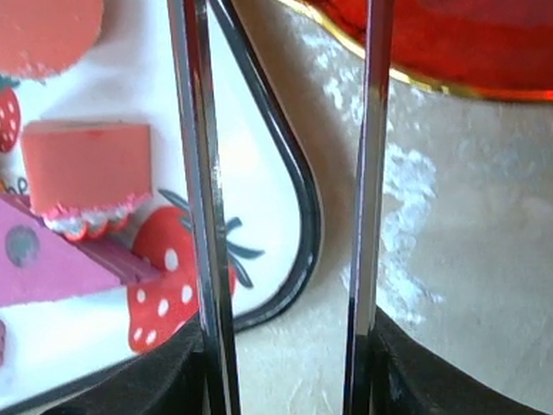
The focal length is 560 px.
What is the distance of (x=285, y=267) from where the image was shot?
7.94 inches

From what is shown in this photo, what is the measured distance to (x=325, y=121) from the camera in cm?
19.4

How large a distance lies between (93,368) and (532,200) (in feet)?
0.707

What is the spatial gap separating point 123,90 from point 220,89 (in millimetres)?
50

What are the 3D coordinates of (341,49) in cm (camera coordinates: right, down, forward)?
(2.1, -5.2, 18.7)

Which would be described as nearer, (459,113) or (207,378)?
(207,378)

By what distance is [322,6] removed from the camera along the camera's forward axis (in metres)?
0.181

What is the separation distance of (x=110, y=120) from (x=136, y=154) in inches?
1.02

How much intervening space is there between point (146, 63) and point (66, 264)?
0.280 ft

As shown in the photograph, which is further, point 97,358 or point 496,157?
point 97,358

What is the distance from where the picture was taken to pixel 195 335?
0.363 ft

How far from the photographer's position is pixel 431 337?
0.617 ft

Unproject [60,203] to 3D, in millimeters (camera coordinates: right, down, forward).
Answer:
(-80, -1, 211)

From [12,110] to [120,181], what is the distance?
0.306 ft

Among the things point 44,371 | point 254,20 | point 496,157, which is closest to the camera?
point 496,157

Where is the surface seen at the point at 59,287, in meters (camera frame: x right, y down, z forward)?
(-0.087, 0.032, 0.224)

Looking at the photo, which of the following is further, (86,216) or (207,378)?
(86,216)

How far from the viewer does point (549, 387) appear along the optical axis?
0.557 ft

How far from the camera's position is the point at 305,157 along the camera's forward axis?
183mm

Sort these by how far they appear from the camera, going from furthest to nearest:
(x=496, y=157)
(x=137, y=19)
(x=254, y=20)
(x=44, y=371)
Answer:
(x=44, y=371) → (x=137, y=19) → (x=254, y=20) → (x=496, y=157)

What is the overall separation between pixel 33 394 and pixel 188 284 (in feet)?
0.454

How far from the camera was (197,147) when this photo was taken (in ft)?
0.336

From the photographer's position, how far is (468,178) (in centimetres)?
17.2
